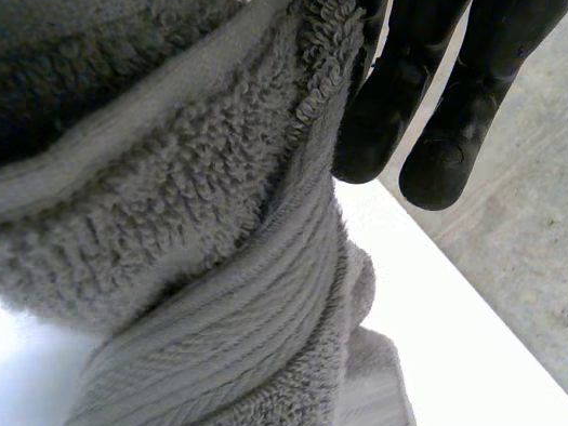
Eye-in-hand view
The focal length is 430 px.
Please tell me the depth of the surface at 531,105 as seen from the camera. around 64.4 centimeters
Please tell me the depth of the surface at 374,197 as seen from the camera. around 70.1 centimeters
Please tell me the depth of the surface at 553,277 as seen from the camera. around 60.7 centimeters
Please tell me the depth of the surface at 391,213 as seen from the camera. around 69.0 centimeters
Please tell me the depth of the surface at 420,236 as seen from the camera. around 69.8 centimeters
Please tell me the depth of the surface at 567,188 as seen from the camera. around 60.5 centimeters
